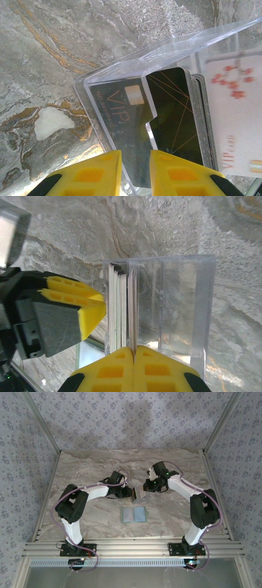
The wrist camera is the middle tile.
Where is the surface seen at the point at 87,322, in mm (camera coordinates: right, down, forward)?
(-40, 26, 148)

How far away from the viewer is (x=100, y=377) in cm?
6.6

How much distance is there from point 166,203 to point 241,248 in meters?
0.083

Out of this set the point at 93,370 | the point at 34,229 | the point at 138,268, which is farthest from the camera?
the point at 34,229

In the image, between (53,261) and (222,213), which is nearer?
(222,213)

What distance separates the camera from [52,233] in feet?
0.878

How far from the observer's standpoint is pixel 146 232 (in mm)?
176

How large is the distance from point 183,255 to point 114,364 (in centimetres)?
12.6

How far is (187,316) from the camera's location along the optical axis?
0.164m

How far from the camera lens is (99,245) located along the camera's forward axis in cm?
21.6

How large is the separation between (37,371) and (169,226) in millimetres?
405

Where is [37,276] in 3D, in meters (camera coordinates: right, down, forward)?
(-0.093, -0.017, 0.158)

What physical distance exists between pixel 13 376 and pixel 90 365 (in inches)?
19.35

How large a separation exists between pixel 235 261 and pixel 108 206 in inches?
6.16

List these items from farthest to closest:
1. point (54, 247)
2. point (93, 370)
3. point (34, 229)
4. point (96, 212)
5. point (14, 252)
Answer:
point (34, 229) > point (54, 247) > point (96, 212) > point (14, 252) > point (93, 370)

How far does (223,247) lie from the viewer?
139mm

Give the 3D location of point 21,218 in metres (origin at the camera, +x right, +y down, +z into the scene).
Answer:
(-0.079, -0.055, 0.115)

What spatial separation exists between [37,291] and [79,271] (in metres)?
0.113

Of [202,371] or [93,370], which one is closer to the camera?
[93,370]

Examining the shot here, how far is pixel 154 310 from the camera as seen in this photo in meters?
0.184

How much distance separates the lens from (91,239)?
222mm

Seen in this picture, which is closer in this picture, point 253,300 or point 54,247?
point 253,300

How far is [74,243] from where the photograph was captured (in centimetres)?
24.1
